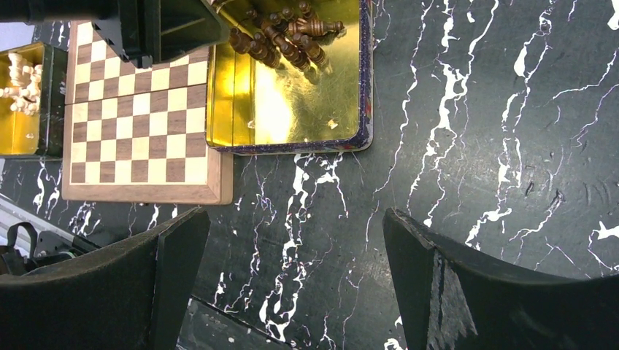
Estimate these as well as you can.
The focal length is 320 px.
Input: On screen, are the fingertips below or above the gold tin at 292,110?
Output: Below.
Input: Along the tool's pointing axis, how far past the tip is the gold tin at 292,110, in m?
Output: 0.206 m.
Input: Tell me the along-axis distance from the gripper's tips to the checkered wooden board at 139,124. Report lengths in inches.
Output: 9.5 in.
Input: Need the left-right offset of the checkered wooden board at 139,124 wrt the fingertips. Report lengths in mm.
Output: Left by 215 mm.
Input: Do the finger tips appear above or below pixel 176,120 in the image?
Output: Below.
